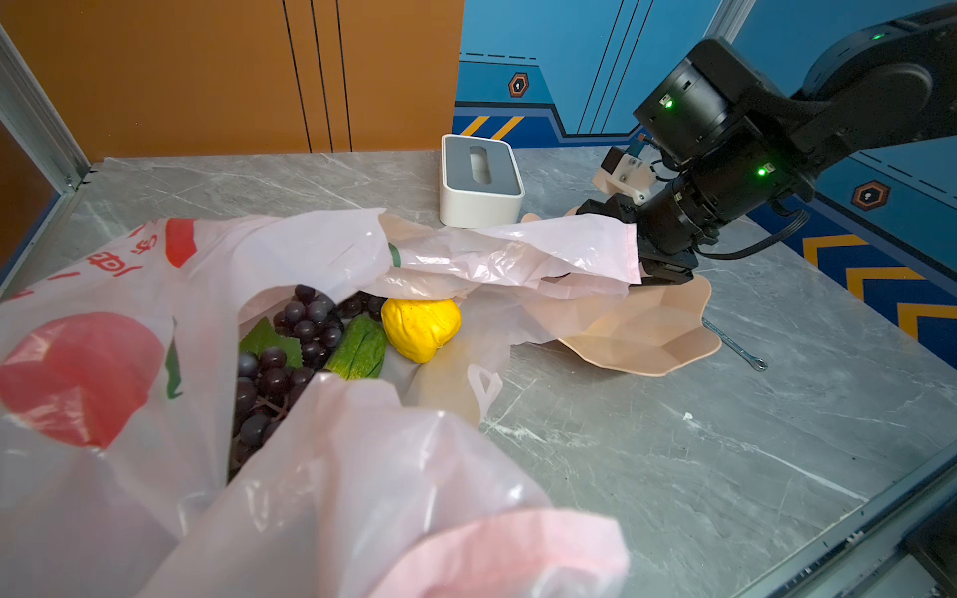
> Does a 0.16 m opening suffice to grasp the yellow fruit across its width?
Yes
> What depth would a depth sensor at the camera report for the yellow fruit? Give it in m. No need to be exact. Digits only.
0.30
